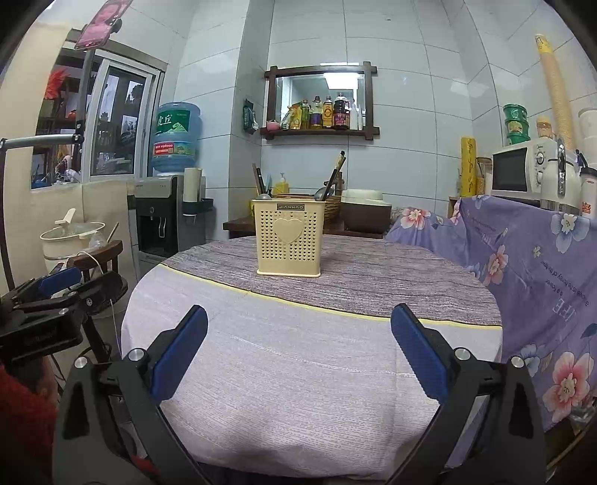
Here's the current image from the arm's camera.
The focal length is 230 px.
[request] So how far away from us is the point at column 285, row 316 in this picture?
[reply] around 31.9 cm
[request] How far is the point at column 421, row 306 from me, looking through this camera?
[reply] around 33.0 cm
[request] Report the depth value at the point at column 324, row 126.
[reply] around 129.1 cm
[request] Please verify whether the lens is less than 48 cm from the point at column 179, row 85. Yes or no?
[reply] no
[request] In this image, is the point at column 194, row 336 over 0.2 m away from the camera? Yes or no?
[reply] no
